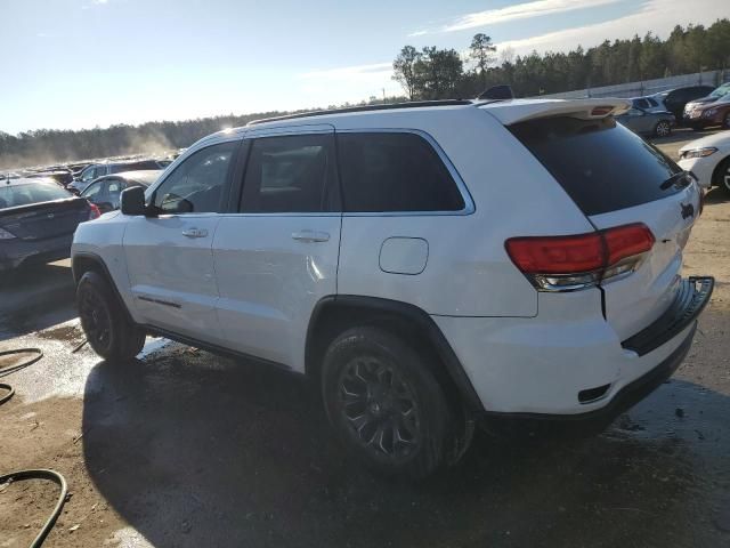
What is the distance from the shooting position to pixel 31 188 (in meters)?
9.99

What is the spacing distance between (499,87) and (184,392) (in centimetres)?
320

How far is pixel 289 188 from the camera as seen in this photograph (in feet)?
11.4

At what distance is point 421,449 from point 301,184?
160 cm

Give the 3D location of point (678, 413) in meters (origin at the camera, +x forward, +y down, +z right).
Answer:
(3.49, 0.83, 1.85)

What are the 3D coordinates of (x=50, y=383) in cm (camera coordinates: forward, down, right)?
(518, 96, -276)

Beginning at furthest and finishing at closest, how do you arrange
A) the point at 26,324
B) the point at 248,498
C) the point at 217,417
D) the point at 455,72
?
the point at 455,72
the point at 26,324
the point at 217,417
the point at 248,498

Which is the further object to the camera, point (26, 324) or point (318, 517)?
point (26, 324)

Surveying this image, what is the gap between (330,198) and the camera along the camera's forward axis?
3209 millimetres

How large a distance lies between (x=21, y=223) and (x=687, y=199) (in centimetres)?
884

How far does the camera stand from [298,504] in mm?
3006

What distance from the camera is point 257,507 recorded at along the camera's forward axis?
3.01m

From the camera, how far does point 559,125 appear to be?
2.81 metres

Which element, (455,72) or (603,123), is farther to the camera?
(455,72)

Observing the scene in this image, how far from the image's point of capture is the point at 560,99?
295cm

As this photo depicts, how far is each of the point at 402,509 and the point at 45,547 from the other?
1.78 meters

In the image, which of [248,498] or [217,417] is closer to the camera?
[248,498]

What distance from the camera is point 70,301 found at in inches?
318

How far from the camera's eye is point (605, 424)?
8.37 feet

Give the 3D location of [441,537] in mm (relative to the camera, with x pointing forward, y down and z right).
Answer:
(2654, 1182, 346)

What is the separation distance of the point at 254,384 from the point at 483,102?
276 cm

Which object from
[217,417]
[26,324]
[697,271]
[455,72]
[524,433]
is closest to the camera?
[524,433]

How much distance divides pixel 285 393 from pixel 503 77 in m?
71.0
